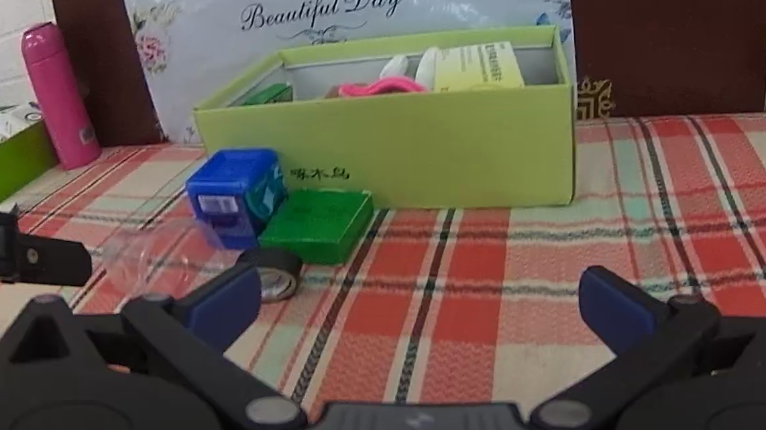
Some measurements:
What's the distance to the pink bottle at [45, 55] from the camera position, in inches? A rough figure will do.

The pink bottle at [45, 55] sits about 20 inches away.

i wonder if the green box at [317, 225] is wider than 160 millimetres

no

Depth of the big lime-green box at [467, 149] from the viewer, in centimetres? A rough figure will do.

33 centimetres or so.

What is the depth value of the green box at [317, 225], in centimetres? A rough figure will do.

About 32 centimetres.

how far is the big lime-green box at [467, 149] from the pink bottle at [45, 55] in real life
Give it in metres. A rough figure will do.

Looks like 0.54 metres.

